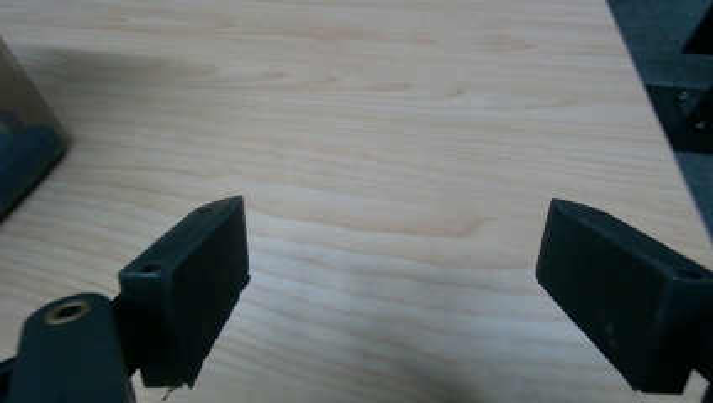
### Range to the box at 24,160?
Approximately 18.4cm.

### is the spot at 417,360 behind the spot at 41,61 depth-wise
True or false?
false

### How far does the spot at 306,276 lie from the point of view of this shot?
It's about 15.1cm away.

